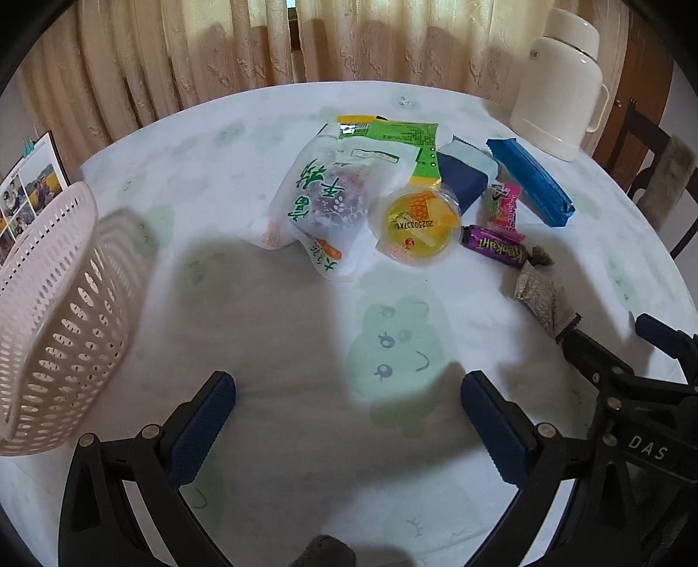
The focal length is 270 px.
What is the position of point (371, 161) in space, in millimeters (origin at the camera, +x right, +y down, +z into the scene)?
(15, -86, 156)

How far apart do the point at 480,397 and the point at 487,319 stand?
0.06 m

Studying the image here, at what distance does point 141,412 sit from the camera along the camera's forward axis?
3.90 inches

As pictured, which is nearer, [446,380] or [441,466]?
[441,466]

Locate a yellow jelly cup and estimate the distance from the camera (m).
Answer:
[415,224], 0.136 m

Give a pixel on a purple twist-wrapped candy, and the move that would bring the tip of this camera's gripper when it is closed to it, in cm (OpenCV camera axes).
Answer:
[495,246], offset (9.2, -6.6, 1.7)

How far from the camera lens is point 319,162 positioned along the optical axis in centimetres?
15.3

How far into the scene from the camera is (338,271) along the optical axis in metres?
0.15

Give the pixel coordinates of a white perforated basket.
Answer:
(57, 314)

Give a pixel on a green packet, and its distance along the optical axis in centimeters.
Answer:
(404, 137), 16.9 centimeters

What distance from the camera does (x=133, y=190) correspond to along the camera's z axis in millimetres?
213

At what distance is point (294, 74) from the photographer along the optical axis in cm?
56.7

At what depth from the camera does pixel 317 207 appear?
0.14 m

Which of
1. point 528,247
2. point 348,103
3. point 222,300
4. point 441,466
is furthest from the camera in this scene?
point 348,103

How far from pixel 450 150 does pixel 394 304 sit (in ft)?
0.54

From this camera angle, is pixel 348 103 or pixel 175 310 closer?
pixel 175 310

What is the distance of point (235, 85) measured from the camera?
1.852ft

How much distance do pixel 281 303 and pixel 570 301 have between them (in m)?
0.18

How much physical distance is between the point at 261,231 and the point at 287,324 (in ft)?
0.23

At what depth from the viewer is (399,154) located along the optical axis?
0.524ft

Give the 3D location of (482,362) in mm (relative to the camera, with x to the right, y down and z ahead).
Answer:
(66, 32, 117)

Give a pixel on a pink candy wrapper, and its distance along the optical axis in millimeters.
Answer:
[503, 204], 161 millimeters
